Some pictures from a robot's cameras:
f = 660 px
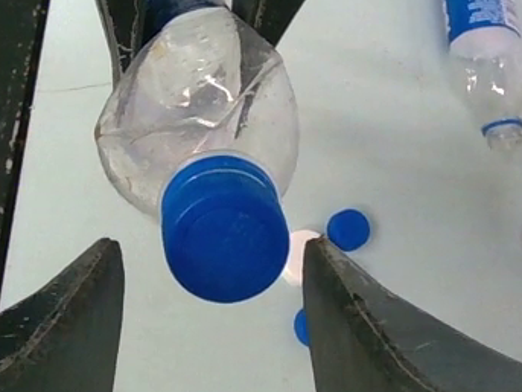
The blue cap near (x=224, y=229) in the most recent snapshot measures three centimetres across.
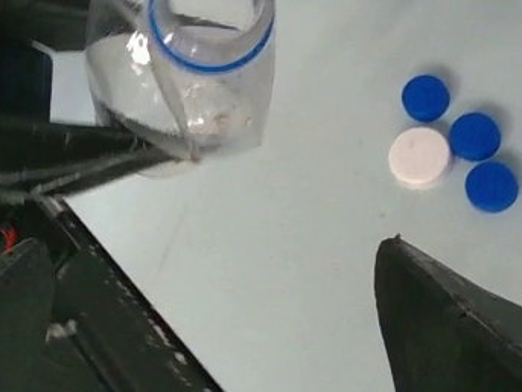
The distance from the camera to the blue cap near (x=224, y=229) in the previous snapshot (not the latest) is fifteen centimetres.
